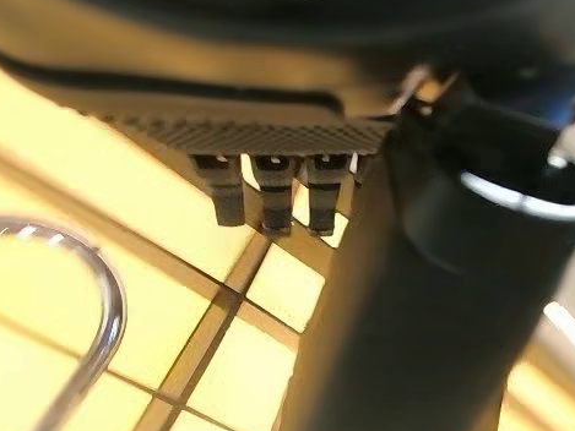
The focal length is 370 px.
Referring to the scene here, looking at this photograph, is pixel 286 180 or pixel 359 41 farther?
pixel 286 180

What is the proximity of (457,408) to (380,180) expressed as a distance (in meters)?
0.044

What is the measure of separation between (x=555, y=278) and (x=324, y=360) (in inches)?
1.71

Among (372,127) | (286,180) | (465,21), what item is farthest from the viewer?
(286,180)

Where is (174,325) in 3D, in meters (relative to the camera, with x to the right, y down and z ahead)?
(-0.176, 0.173, 0.585)

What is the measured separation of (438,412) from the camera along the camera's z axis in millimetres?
63

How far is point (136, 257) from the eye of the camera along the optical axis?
1.908ft

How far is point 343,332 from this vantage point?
6.7 centimetres

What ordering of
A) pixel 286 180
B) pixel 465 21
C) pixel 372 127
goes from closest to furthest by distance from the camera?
pixel 465 21
pixel 372 127
pixel 286 180

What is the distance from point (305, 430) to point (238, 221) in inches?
4.07

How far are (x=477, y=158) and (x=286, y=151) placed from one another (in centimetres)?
3.9

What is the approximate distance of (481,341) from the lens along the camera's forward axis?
0.054m

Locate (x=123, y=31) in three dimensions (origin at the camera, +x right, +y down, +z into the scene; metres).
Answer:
(-0.021, -0.023, 0.053)

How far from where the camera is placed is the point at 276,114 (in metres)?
0.065

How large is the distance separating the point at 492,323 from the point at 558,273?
1.2 cm

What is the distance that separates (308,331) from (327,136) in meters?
0.042

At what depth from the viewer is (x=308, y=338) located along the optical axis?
80 millimetres

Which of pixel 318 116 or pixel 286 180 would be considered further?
pixel 286 180

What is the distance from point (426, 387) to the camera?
0.200 feet

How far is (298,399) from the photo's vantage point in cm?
8.3

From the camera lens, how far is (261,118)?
0.067 meters

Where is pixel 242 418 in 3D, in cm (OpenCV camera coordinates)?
(-7.7, 34.0, 59.8)
